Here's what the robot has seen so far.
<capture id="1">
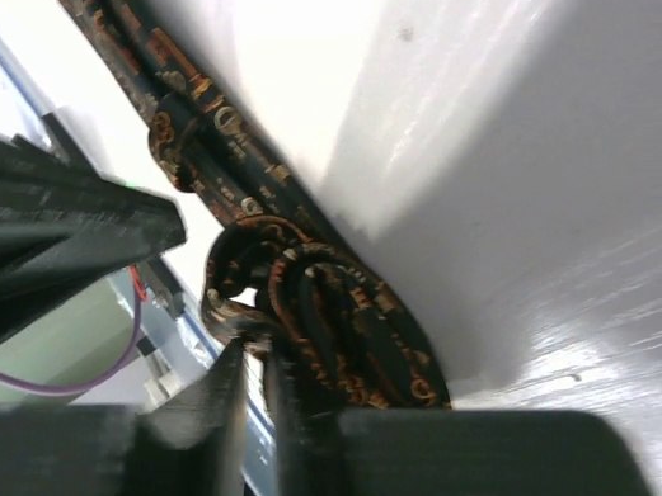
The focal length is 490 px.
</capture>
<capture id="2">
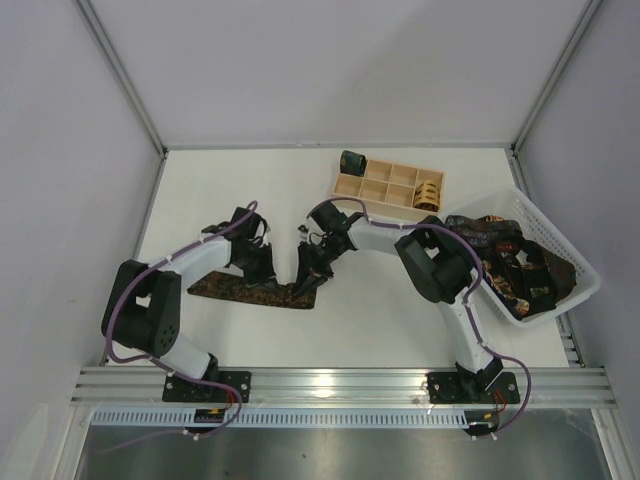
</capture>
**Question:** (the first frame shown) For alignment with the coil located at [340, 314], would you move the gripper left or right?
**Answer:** right

